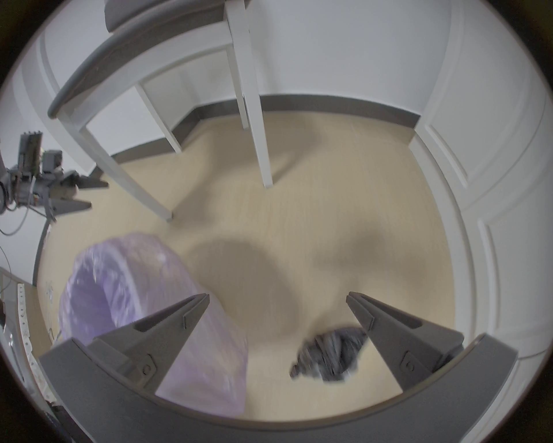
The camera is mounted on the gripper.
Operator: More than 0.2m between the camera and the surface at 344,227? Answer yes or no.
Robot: Yes.
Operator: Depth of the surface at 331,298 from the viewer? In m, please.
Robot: Approx. 0.289m.
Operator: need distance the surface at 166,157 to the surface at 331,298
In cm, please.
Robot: Approx. 84.1cm.
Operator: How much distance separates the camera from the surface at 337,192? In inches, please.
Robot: Approx. 15.8in.
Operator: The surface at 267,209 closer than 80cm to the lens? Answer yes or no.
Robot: Yes.
